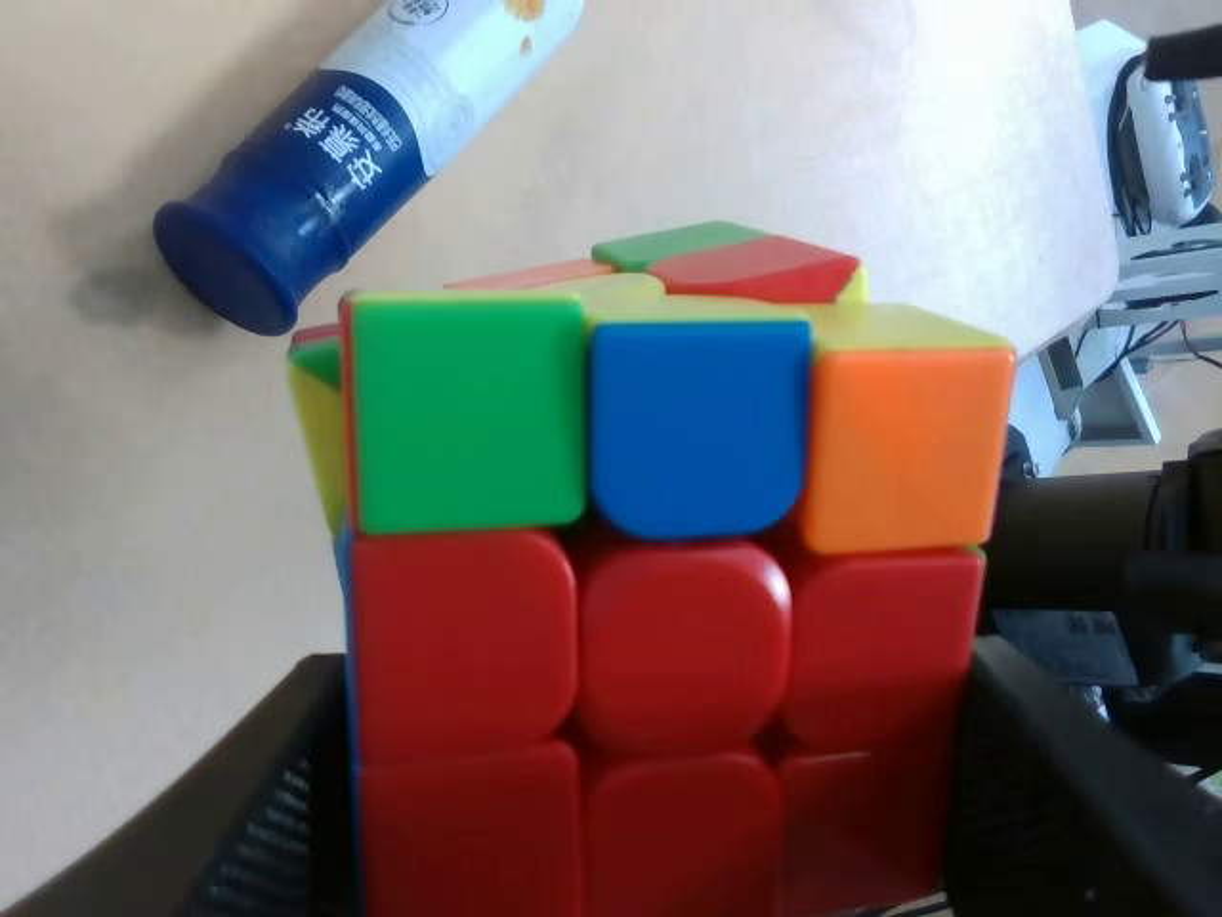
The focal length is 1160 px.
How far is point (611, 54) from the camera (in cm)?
48.3
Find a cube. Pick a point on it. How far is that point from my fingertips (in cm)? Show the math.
Where the fingertips would meet: pixel (652, 732), depth ≈ 12.0 cm
Cube: pixel (464, 390), depth ≈ 8.0 cm
Forward = object depth - fingertip depth = 8.0 - 12.0 = -4.0 cm
Right of the fingertips ≈ -1.4 cm
Down from the fingertips ≈ -3.3 cm
Straight-line distance = sqrt(forward^2 + right^2 + down^2) = sqrt((-4.0)^2 + (-1.4)^2 + (-3.3)^2) = 5.4 cm
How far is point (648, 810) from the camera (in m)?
0.091
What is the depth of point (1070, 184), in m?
0.745
